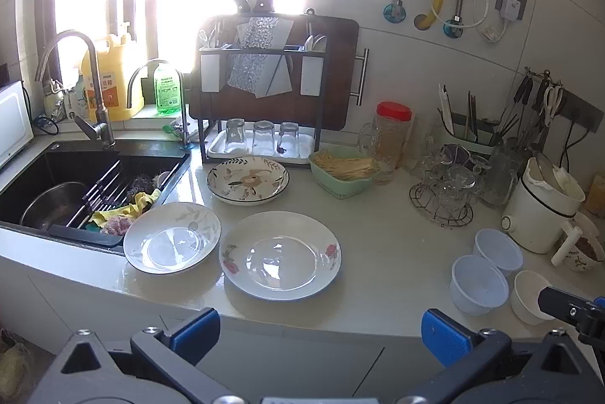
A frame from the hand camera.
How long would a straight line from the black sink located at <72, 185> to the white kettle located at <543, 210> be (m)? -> Somewhere around 1.41 m.
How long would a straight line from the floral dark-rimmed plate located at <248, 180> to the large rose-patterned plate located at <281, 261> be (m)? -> Somewhere around 0.26 m.
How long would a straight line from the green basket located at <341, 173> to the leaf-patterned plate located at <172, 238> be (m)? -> Somewhere around 0.38 m.
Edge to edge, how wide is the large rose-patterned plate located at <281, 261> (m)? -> My estimate is 0.21 m.
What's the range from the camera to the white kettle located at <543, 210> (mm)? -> 583 mm.
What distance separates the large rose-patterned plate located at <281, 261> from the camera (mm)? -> It's roughly 547 mm from the lens.
